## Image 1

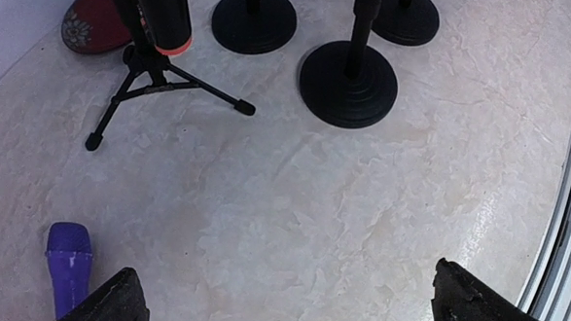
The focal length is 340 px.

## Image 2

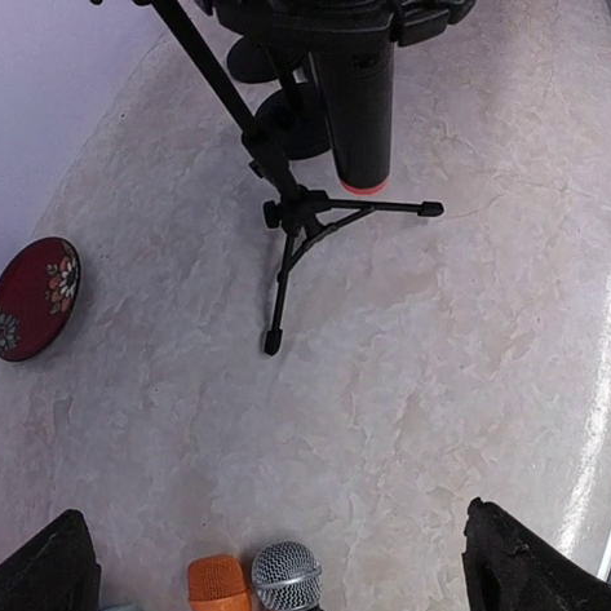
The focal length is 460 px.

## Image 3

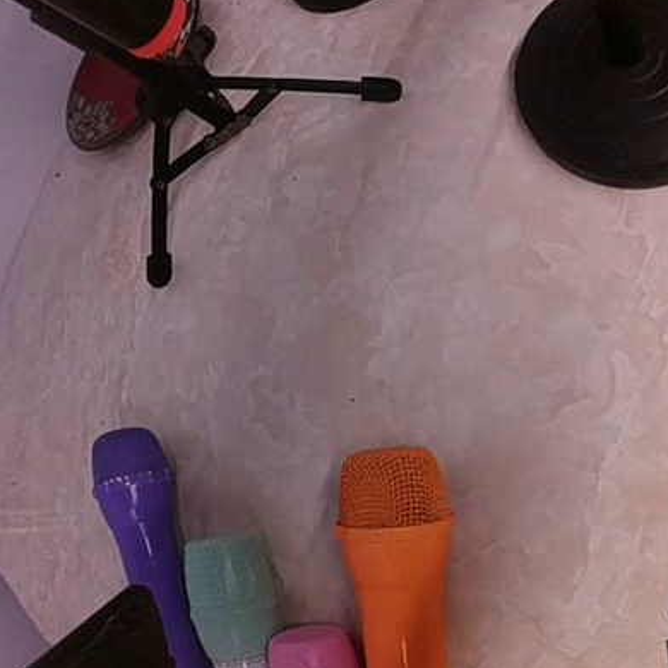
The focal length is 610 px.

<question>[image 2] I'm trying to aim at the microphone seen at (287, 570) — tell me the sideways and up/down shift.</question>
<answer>right 0.8 centimeters, then down 19.2 centimeters</answer>
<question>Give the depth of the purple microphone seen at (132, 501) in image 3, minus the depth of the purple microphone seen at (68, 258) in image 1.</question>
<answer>4.2 centimeters</answer>
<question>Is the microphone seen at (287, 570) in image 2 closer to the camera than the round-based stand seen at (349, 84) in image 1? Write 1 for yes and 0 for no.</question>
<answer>1</answer>
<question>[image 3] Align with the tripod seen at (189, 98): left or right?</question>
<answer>left</answer>
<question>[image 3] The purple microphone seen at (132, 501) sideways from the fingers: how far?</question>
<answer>left 14.9 centimeters</answer>
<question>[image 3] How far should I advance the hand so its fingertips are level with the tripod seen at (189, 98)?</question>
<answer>26.3 centimeters</answer>
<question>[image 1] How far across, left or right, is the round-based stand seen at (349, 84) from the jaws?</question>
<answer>right 7.1 centimeters</answer>
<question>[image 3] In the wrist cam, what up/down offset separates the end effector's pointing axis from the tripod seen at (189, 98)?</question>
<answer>up 6.4 centimeters</answer>
